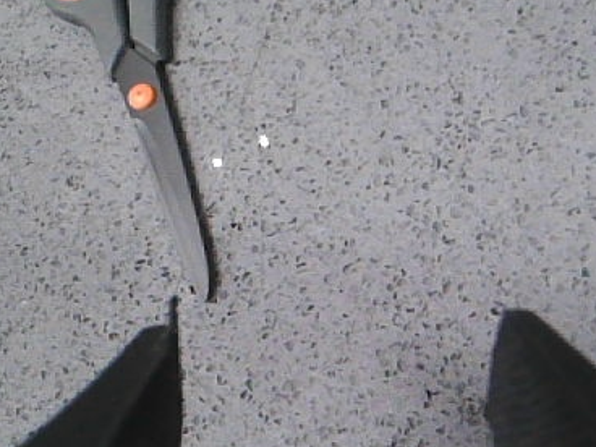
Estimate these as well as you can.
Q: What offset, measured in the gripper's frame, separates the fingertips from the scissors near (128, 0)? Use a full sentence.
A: Along the gripper's own axes, the scissors near (128, 0) are offset from the fingertips by 78 mm left, 22 mm up and 210 mm forward.
